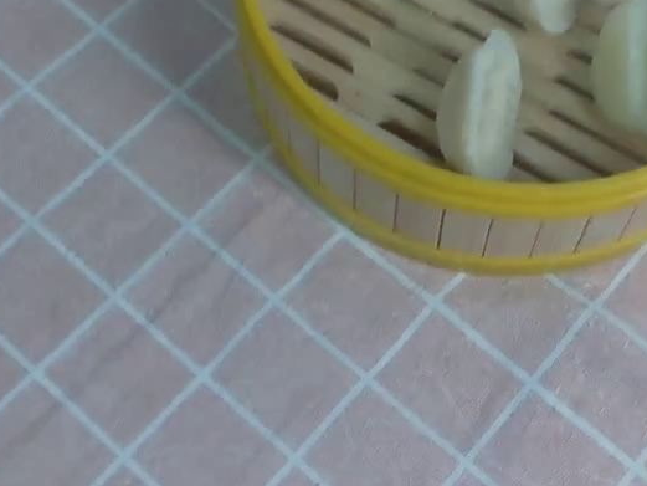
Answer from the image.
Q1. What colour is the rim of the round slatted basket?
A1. Yellow

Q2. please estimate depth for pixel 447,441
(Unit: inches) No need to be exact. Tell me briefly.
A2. Pixel 447,441 lies at roughly 17 in from the camera.

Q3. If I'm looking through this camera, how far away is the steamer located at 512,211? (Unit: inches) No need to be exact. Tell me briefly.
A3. In camera coordinates, the steamer located at 512,211 has a depth of 16 in.

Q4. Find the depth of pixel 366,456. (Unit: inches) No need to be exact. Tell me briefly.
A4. Pixel 366,456 is at a depth of 17 in.

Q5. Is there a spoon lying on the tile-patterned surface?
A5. No, there isn't

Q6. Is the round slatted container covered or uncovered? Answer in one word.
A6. Uncovered

